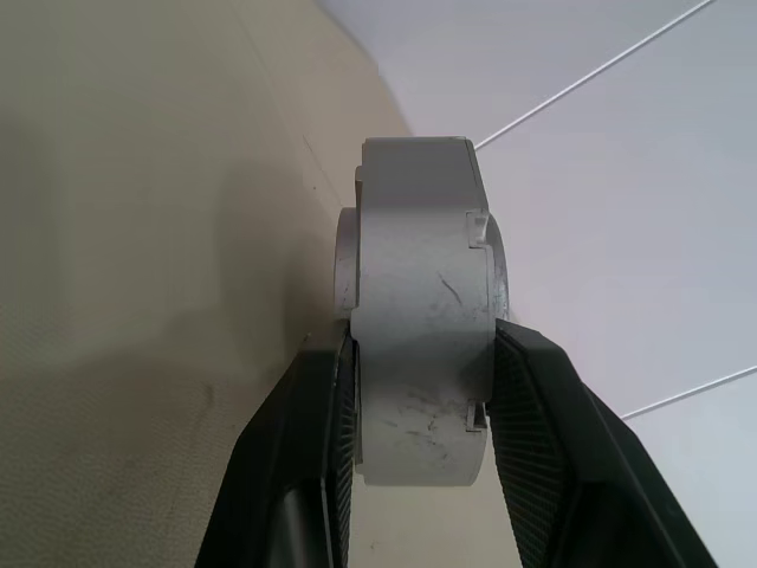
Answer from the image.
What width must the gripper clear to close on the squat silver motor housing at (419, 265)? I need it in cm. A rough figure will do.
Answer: The physical width of the squat silver motor housing at (419, 265) comes out to 3 centimetres.
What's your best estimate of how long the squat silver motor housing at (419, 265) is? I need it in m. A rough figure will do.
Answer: End to end, the squat silver motor housing at (419, 265) spans about 0.08 metres.
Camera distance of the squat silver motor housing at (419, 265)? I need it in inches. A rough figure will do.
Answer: The distance between the lens and the squat silver motor housing at (419, 265) is 3 inches.
